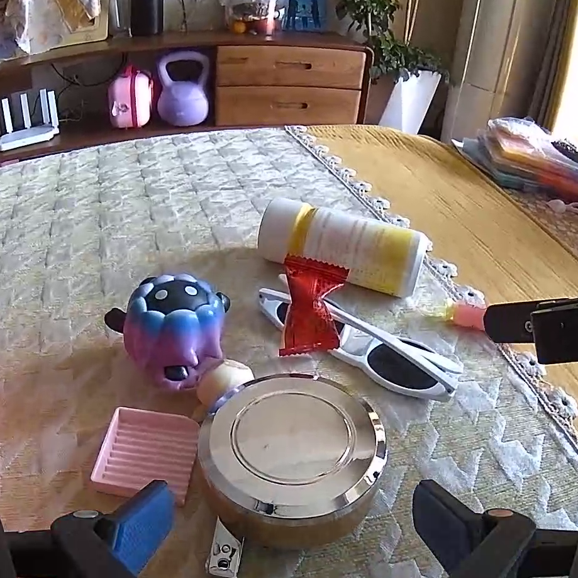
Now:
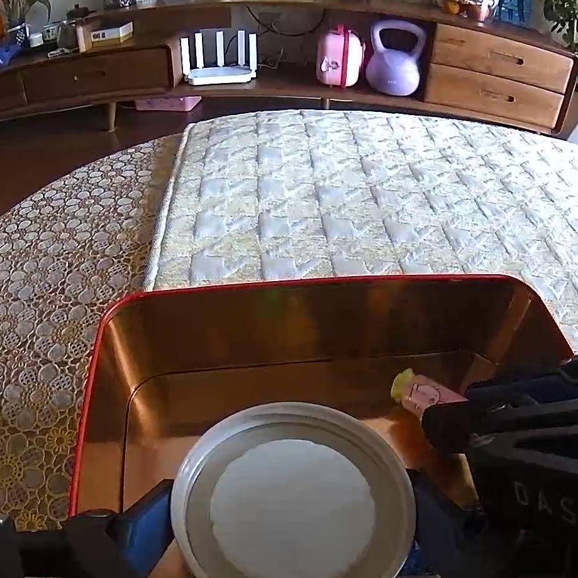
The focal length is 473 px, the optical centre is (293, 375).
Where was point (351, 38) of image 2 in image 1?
[138, 78]
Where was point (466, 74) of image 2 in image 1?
[255, 90]
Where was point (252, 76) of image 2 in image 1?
[55, 132]
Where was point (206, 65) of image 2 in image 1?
[15, 128]
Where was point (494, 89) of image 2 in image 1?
[285, 99]
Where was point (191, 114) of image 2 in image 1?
hidden
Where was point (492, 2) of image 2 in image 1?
[278, 13]
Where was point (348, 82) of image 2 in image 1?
[140, 122]
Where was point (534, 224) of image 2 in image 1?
[103, 226]
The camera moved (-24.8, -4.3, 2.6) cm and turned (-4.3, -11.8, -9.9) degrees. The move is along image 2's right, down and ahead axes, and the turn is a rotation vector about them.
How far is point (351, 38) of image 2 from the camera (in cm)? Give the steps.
Same point in image 1: (138, 78)
Lens distortion: too large to triangulate
Depth by eye ≈ 120.5 cm
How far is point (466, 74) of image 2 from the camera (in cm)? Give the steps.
Same point in image 1: (255, 90)
Lens distortion: too large to triangulate
Depth by eye ≈ 121.6 cm
